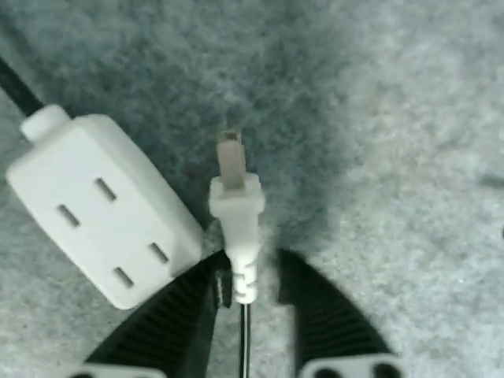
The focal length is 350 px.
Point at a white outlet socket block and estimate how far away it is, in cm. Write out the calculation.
Location: (103, 208)
Opposite edges: (32, 114), (166, 284)
Span in the image = sqrt((166 - 32)^2 + (284 - 114)^2) = 216 px
True span ≈ 5.6 cm
Distance from the camera = focal length * true span / span in the image = 350 * 5.6 / 216 = 9.1 cm
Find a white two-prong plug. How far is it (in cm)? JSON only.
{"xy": [237, 208], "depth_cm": 8.5}
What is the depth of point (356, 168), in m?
0.108
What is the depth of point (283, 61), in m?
0.099
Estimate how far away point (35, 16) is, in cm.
9.3
